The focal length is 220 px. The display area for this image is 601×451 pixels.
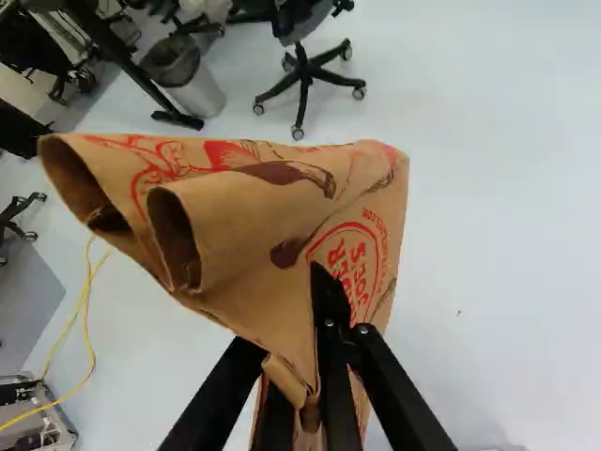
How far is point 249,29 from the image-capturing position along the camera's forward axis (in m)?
1.86

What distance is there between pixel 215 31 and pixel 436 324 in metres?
2.88

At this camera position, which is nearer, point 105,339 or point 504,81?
point 504,81

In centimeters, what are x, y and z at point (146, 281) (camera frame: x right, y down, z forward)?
(-88.6, 24.3, 121.9)

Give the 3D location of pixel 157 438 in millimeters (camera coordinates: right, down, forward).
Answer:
(-631, 840, 906)

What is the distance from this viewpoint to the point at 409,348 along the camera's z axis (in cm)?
74.9

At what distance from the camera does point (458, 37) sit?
1.13 m

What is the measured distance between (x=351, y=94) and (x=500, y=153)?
2.577 feet

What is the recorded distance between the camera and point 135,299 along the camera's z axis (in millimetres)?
1207

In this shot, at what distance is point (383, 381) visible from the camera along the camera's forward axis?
98mm

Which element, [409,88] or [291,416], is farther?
[409,88]

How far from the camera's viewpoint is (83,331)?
1234mm

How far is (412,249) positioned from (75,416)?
70.48 inches

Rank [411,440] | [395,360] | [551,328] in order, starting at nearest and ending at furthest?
1. [411,440]
2. [395,360]
3. [551,328]

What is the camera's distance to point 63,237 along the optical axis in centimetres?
163.8

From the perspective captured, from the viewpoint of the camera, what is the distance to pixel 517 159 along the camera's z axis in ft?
2.75

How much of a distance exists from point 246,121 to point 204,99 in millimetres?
325

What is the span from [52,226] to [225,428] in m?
2.63

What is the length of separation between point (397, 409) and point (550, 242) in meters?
1.00

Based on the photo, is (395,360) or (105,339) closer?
(395,360)

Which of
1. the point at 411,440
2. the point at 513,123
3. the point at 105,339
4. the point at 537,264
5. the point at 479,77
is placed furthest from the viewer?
the point at 105,339

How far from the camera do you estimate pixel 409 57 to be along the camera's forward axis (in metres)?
1.19

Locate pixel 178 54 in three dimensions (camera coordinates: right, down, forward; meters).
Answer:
(-0.758, -1.076, 1.274)
